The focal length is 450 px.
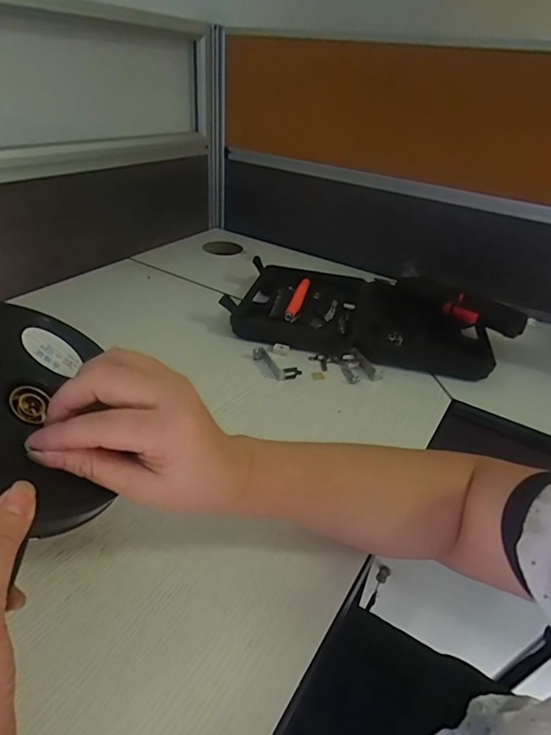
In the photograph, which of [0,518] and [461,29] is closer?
[0,518]

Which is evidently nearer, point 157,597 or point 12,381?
point 12,381

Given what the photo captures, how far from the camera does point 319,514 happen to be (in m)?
0.304

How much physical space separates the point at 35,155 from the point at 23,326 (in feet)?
1.589

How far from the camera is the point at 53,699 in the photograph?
26.1 centimetres

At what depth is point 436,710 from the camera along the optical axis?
441 millimetres

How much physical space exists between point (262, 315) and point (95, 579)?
38.5cm

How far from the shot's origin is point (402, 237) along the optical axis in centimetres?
75.9

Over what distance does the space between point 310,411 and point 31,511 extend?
0.325 m

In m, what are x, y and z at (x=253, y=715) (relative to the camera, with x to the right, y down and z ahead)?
(-0.013, 0.202, 0.263)

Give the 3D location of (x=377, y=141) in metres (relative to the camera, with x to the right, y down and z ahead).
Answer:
(0.212, -0.471, 0.945)

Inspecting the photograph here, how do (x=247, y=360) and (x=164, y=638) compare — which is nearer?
(x=164, y=638)

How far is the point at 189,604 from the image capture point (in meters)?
0.311

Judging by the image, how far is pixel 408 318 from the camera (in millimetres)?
630

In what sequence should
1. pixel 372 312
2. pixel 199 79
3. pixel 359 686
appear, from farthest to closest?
pixel 199 79 → pixel 372 312 → pixel 359 686

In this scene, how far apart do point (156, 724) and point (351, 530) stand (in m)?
0.162

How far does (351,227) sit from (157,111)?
0.441 metres

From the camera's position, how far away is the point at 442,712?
441mm

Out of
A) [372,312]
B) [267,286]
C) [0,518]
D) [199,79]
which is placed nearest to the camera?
[0,518]

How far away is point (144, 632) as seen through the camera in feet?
0.967

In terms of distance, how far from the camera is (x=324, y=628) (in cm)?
30.4

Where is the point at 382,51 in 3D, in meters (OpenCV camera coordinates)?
(0.155, -0.459, 0.658)

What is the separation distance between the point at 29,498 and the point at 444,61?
2.303ft
